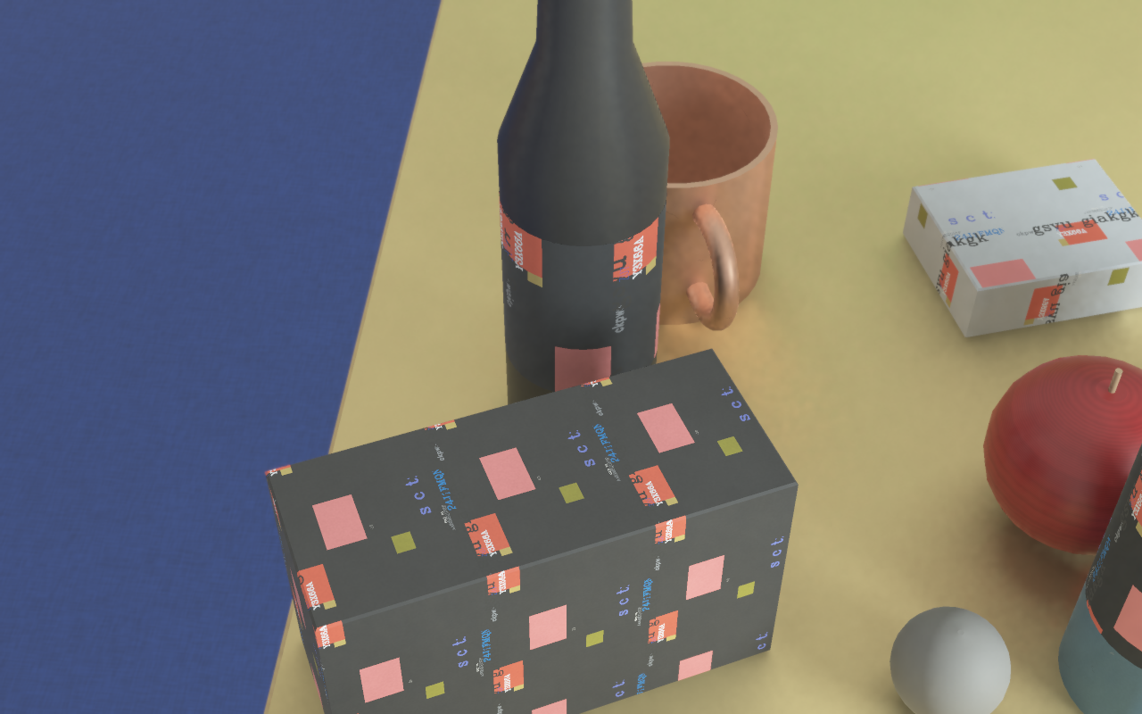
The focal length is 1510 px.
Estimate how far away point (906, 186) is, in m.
0.725
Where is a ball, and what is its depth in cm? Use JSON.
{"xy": [950, 663], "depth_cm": 49.3}
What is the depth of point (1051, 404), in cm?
53.7
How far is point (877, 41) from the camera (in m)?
0.811
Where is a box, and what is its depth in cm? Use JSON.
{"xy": [1028, 246], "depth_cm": 65.0}
